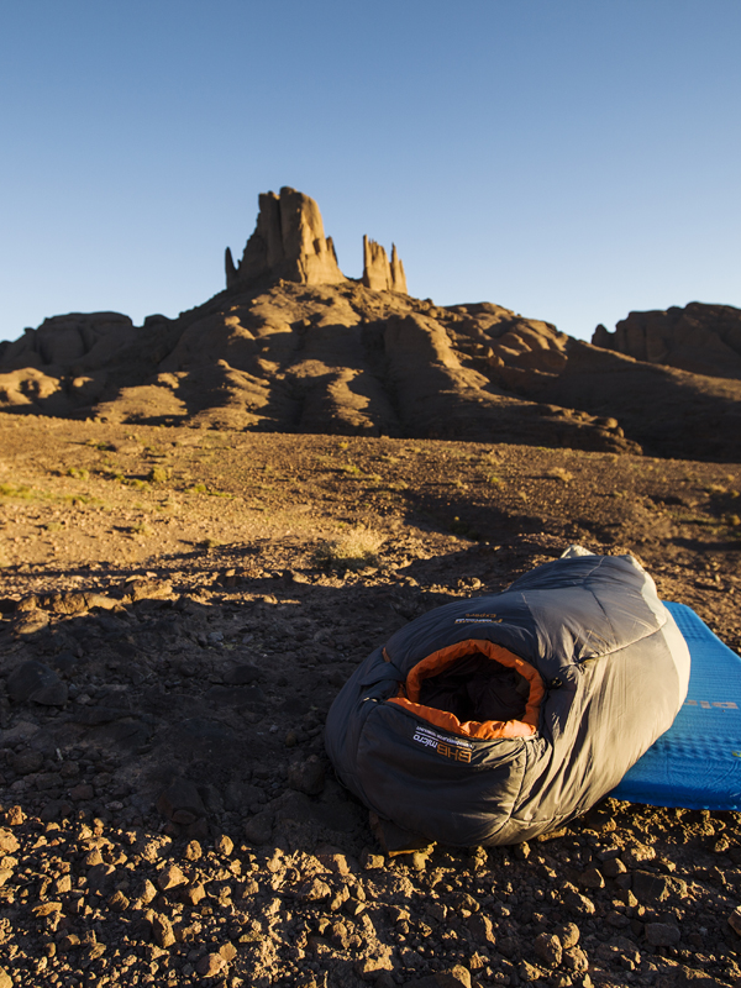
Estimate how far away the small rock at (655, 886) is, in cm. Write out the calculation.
Opposite edges: (632, 884), (678, 893)
True size: about 28.2 cm
Size in the image = sqrt((678 - 632)^2 + (893 - 884)^2) = 47 px
Focal length: about 600 px
Distance = focal length * true size / size in the image = 600 * 28.2 / 47 = 360.0 cm
